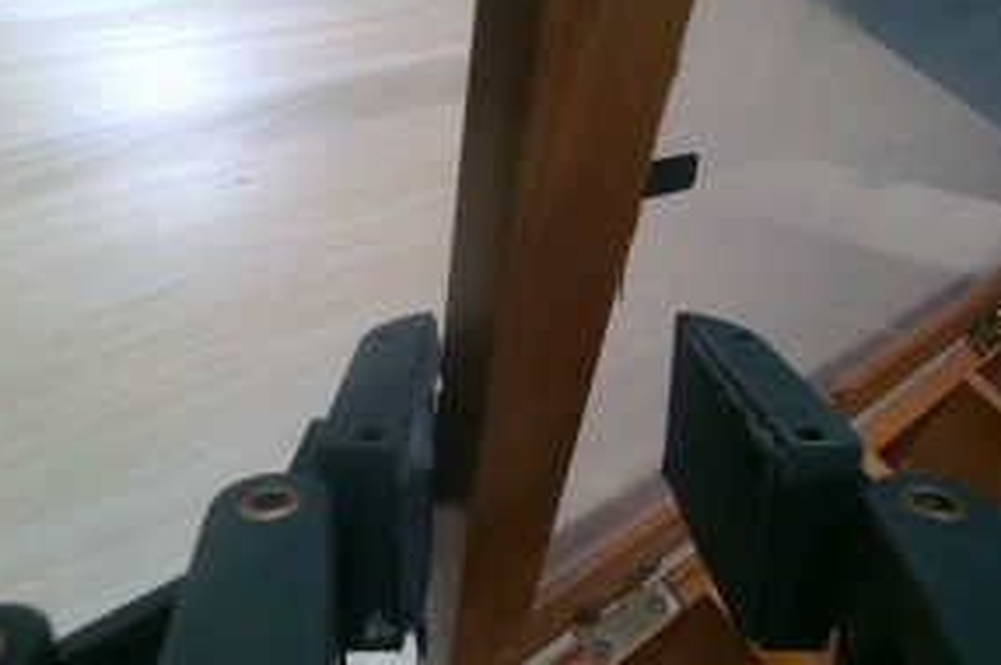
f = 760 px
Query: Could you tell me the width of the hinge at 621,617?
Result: 1.1 cm
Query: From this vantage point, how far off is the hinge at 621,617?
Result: 15.2 cm
